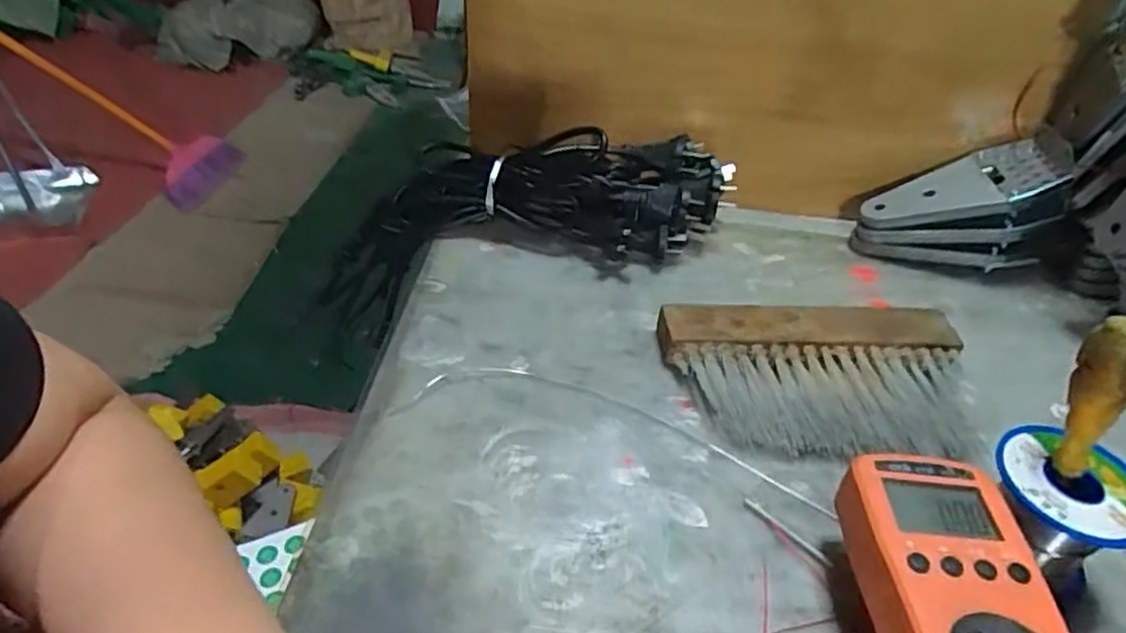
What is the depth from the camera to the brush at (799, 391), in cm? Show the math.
Opposite edges: (663, 365), (962, 369)
Physical size parallel to the image plane ≈ 18.5 cm
Apparent size = √((962 - 663)² + (369 - 365)²) = 299 px
Focal length ≈ 690 px
Depth = focal length × physical size / apparent size = 690 × 18.5 / 299 = 42.7 cm
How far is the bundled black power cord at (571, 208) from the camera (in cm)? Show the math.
Opposite edges: (319, 296), (735, 171)
Physical size parallel to the image plane ≈ 34.7 cm
Apparent size = √((735 - 319)² + (296 - 171)²) = 434 px
Depth = focal length × physical size / apparent size = 690 × 34.7 / 434 = 55.2 cm
